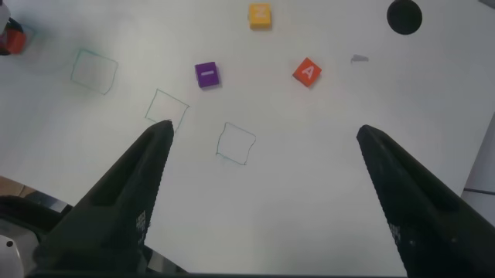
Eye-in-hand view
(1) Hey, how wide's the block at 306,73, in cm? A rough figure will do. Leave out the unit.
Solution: 3
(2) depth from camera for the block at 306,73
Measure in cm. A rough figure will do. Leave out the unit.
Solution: 37
